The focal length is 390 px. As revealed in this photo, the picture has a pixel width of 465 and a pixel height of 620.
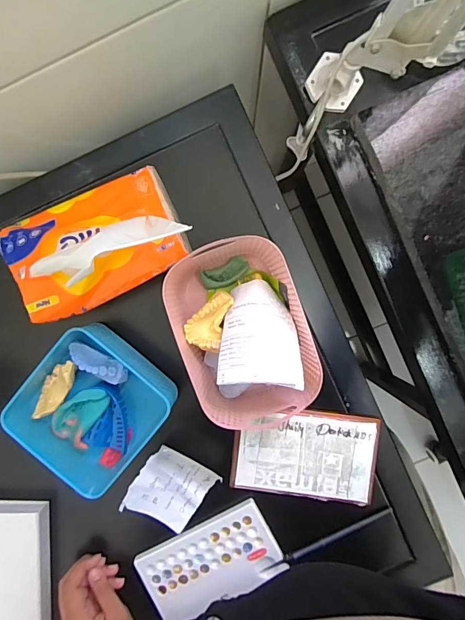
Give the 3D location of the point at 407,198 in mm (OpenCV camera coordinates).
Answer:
(161, -103, 365)

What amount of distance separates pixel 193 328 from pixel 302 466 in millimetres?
195

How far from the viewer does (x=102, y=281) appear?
1.259 feet

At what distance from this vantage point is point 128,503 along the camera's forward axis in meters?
0.438

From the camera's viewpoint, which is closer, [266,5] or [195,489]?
[266,5]

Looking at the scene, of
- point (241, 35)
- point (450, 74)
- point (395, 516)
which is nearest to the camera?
point (450, 74)

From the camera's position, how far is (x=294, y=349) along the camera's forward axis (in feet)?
1.232

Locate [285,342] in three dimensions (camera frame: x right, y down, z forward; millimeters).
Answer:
(49, 31, 374)

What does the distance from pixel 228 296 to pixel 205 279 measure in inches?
1.65

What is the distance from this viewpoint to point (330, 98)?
366 millimetres

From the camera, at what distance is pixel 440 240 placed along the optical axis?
0.368m

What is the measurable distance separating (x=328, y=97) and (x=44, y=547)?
0.559m

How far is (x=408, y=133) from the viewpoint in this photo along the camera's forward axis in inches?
14.27

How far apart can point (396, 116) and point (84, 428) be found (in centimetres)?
43.6

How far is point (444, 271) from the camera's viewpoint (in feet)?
1.217

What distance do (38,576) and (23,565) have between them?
0.022 metres

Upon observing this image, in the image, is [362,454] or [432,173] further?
[362,454]

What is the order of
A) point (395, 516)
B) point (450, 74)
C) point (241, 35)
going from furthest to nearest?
point (395, 516), point (241, 35), point (450, 74)

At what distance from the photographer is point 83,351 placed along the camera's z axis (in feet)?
1.379

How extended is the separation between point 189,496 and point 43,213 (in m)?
0.348

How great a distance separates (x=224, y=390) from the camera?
427mm

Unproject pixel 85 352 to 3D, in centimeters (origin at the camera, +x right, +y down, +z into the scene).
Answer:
(-16.1, 4.6, 42.1)
